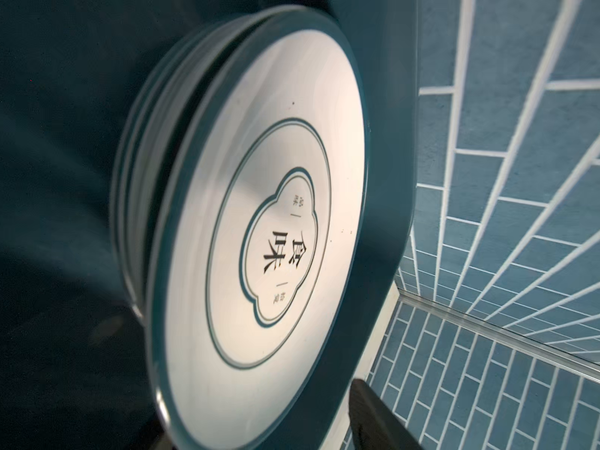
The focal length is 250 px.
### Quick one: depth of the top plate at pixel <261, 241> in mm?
112 mm

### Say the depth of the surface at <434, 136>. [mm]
246 mm

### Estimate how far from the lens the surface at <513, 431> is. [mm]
678 mm

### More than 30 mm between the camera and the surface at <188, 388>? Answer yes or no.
yes

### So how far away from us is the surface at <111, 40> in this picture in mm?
89 mm

